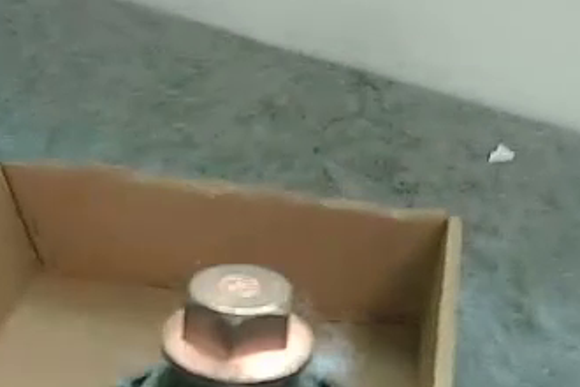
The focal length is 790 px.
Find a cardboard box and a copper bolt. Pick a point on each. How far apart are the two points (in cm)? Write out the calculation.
Cardboard box: pixel (36, 298), depth ≈ 28.0 cm
Copper bolt: pixel (234, 333), depth ≈ 10.0 cm
Gap in the image plane ≈ 8.0 cm
Depth gap = 28.0 - 10.0 = 18.0 cm
Straight-line distance = √(gap in the image plane² + depth gap²) = √(8.0² + 18.0²) = 19.7 cm
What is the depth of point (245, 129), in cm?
35.3
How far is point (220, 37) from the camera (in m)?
0.41
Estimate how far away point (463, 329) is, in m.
0.27
